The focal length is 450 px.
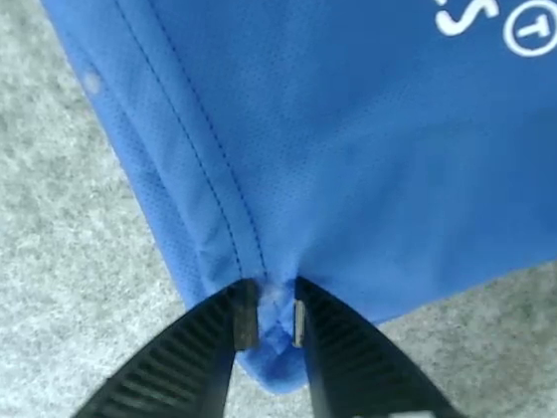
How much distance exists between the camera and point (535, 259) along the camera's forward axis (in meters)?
0.137

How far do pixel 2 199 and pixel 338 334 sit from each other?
88 mm

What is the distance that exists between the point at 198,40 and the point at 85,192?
0.158ft

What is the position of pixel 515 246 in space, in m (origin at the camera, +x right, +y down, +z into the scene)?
(0.069, 0.011, 0.132)

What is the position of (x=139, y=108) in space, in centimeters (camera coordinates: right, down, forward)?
(-3.0, -2.2, 9.9)

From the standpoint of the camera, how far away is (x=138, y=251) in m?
0.126

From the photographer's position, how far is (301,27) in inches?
3.74

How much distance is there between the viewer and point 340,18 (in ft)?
0.312

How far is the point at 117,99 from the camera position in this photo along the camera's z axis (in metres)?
0.098

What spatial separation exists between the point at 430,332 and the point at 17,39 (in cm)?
14.2

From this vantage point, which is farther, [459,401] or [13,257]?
[459,401]

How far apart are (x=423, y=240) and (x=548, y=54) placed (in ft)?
0.176

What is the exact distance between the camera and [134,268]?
129mm

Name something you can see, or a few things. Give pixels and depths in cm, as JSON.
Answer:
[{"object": "blue shirt", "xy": [344, 149], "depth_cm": 11.1}]

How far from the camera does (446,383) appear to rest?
16.6 centimetres

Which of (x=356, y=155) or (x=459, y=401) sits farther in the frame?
(x=459, y=401)

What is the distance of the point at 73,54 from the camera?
9.3 centimetres
